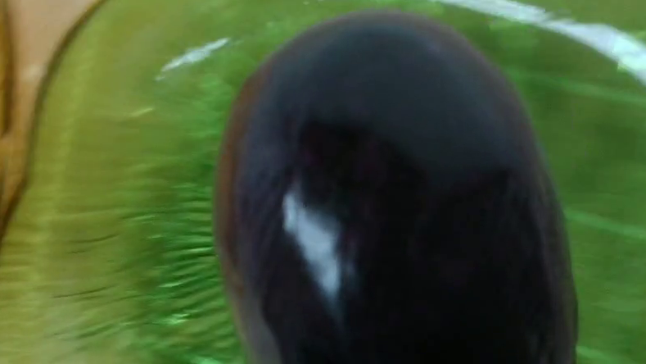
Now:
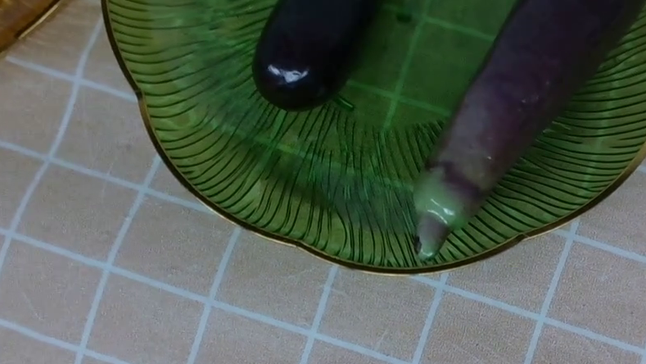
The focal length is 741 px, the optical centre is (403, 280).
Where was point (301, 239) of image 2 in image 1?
out of view
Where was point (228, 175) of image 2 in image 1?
out of view
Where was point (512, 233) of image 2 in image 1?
out of view
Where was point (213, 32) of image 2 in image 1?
[165, 342]
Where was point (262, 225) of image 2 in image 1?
out of view
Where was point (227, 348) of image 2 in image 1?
out of view
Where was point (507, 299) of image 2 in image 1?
out of view
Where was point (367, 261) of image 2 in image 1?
out of view
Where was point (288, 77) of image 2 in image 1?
out of view
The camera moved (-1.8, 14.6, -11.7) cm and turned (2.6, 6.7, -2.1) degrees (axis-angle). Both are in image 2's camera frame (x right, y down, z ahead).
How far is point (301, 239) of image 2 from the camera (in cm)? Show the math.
Match in image 1: out of view, so can't triangulate
Depth by eye ≈ 32.0 cm
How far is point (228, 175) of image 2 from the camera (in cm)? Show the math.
Match in image 1: out of view, so can't triangulate
Depth by eye ≈ 33.3 cm
